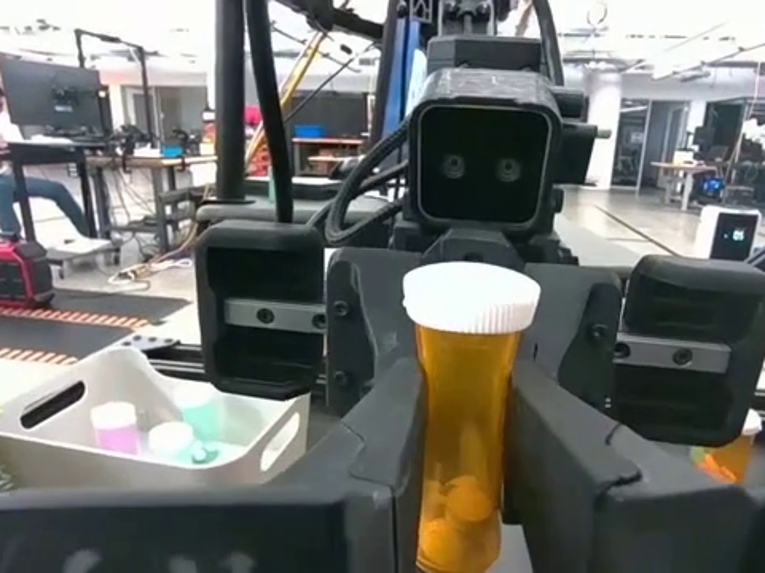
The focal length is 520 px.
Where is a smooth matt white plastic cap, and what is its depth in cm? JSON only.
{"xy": [467, 296], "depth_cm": 9.1}
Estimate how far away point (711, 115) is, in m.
4.47
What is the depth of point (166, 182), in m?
4.10
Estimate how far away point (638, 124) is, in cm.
454.3
